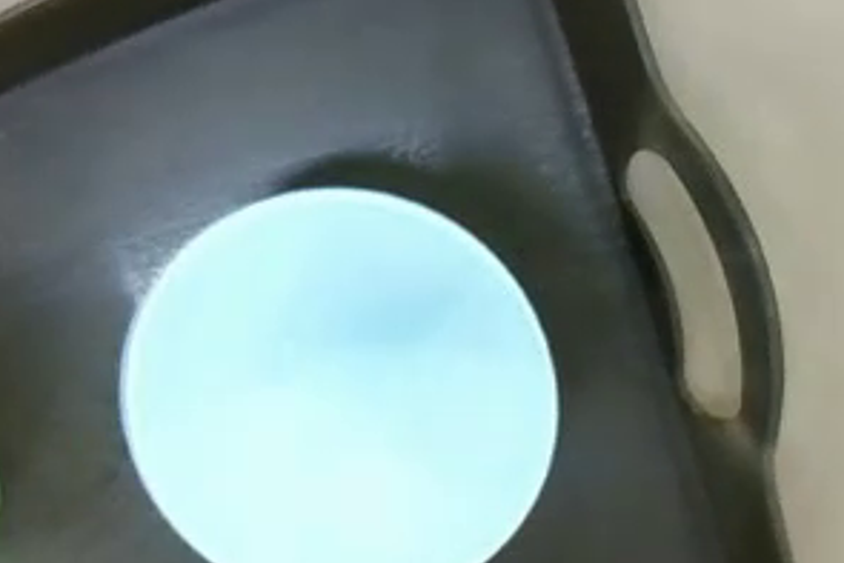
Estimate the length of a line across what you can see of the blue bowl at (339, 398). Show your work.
Physical size ~ 11.6 cm
Edge pixels: (137, 467), (544, 332)
Apparent size = sqrt((544 - 137)**2 + (467 - 332)**2) = 429 px
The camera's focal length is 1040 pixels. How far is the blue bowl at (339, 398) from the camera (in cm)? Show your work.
Depth = focal length * physical size / apparent size = 1040 * 11.6 / 429 = 28.1 cm
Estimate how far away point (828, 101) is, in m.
0.305
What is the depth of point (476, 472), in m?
0.273
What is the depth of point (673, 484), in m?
0.333
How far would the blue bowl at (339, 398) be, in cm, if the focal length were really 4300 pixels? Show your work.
Depth = focal length * physical size / apparent size = 4300 * 11.6 / 429 = 116.3 cm
